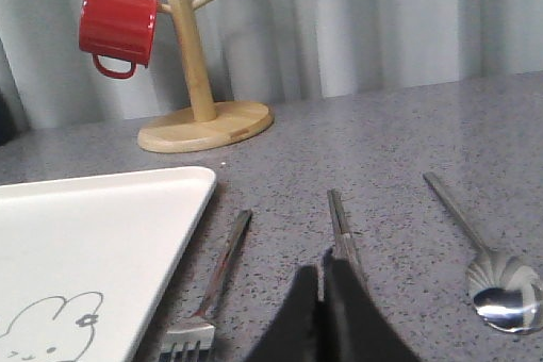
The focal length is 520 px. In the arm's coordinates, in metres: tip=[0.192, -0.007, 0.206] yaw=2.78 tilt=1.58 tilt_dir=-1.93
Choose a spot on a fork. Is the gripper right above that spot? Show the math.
Fork: pixel (200, 331)
Spot straight below the gripper: below the image
Gap right in the image ≈ -0.070 m
Gap up in the image ≈ 0.106 m
Image right, in the arm's axes = (cos(yaw), sin(yaw)) = (cos(2.78), sin(2.78)) = (-0.935, 0.354)
Image up, in the arm's axes = (-sin(yaw), cos(yaw)) = (-0.354, -0.935)
Move = gap right · image right + gap up · image up = -0.070 · (-0.935, 0.354) + 0.106 · (-0.354, -0.935) = (0.028, -0.124) m
Goal = tip + move = (0.192, -0.007) + (0.028, -0.124) = (0.220, -0.131) m
Length of the move = √(0.028² + (-0.124)²) = 0.127 m
Lined up (within 0.02 m)? 0.127 ≥ 0.02, so no
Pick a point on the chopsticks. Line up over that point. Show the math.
Chopsticks: pixel (342, 225)
Spot straight below the gripper: below the image
Gap right in the image ≈ 0.000 m
Gap up in the image ≈ 0.214 m
Image right, in the arm's axes = (cos(yaw), sin(yaw)) = (cos(2.78), sin(2.78)) = (-0.935, 0.354)
Image up, in the arm's axes = (-sin(yaw), cos(yaw)) = (-0.354, -0.935)
Move = gap right · image right + gap up · image up = 0.000 · (-0.935, 0.354) + 0.214 · (-0.354, -0.935) = (-0.076, -0.200) m
Goal = tip + move = (0.192, -0.007) + (-0.076, -0.200) = (0.116, -0.207) m
Length of the move = √((-0.076)² + (-0.200)²) = 0.214 m
Lined up to begin with (within 0.02 m)? 0.214 ≥ 0.02, so no
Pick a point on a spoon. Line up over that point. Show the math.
Spoon: pixel (494, 277)
Spot straight below the gripper: below the image
Gap right in the image ≈ 0.075 m
Gap up in the image ≈ 0.133 m
Image right, in the arm's axes = (cos(yaw), sin(yaw)) = (cos(2.78), sin(2.78)) = (-0.935, 0.354)
Image up, in the arm's axes = (-sin(yaw), cos(yaw)) = (-0.354, -0.935)
Move = gap right · image right + gap up · image up = 0.075 · (-0.935, 0.354) + 0.133 · (-0.354, -0.935) = (-0.117, -0.098) m
Goal = tip + move = (0.192, -0.007) + (-0.117, -0.098) = (0.075, -0.105) m
Length of the move = √((-0.117)² + (-0.098)²) = 0.153 m
Lined up to begin with (within 0.02 m)? 0.153 ≥ 0.02, so no
